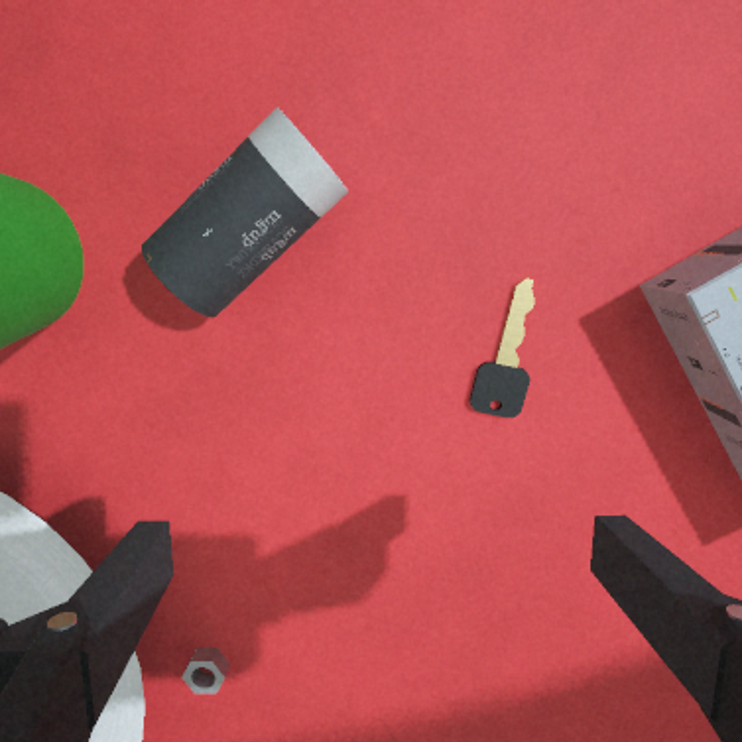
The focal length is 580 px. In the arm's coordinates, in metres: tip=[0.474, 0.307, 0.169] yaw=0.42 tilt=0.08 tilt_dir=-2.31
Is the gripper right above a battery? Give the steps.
Battery: pixel (243, 217)
Where the gripper would land: (381, 435)
Gap right in the picture: about -0.041 m
Gap up in the picture: about 0.080 m
Picture right, in the arm's axes = (cos(yaw), sin(yaw)) = (cos(0.42), sin(0.42)) = (0.913, 0.408)
Picture up, in the arm's axes = (-sin(yaw), cos(yaw)) = (-0.408, 0.913)
Move = gap right * picture right + gap up * picture up = -0.041 * (0.913, 0.408) + 0.080 * (-0.408, 0.913) = (-0.070, 0.056) m
New position = tip + move = (0.474, 0.307) + (-0.070, 0.056) = (0.404, 0.363) m
Length of the move = sqrt((-0.070)^2 + 0.056^2) = 0.090 m
Lined up (within 0.02 m)? 0.090 >= 0.02, so no
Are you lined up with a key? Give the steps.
Key: pixel (506, 369)
Where the gripper would land: (381, 435)
Gap right in the picture: about 0.045 m
Gap up in the picture: about 0.027 m
Picture right, in the arm's axes = (cos(yaw), sin(yaw)) = (cos(0.42), sin(0.42)) = (0.913, 0.408)
Picture up, in the arm's axes = (-sin(yaw), cos(yaw)) = (-0.408, 0.913)
Move = gap right * picture right + gap up * picture up = 0.045 * (0.913, 0.408) + 0.027 * (-0.408, 0.913) = (0.030, 0.043) m
New position = tip + move = (0.474, 0.307) + (0.030, 0.043) = (0.504, 0.350) m
Length of the move = sqrt(0.030^2 + 0.043^2) = 0.052 m
Lined up (within 0.02 m)? 0.052 >= 0.02, so no
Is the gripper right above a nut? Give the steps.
Nut: pixel (201, 678)
Where the gripper would land: (381, 435)
Gap right in the picture: about -0.075 m
Gap up in the picture: about -0.109 m
Picture right, in the arm's axes = (cos(yaw), sin(yaw)) = (cos(0.42), sin(0.42)) = (0.913, 0.408)
Picture up, in the arm's axes = (-sin(yaw), cos(yaw)) = (-0.408, 0.913)
Move = gap right * picture right + gap up * picture up = -0.075 * (0.913, 0.408) + (-0.109) * (-0.408, 0.913) = (-0.024, -0.130) m
New position = tip + move = (0.474, 0.307) + (-0.024, -0.130) = (0.450, 0.177) m
Length of the move = sqrt((-0.024)^2 + (-0.130)^2) = 0.132 m
Lined up (within 0.02 m)? 0.132 >= 0.02, so no
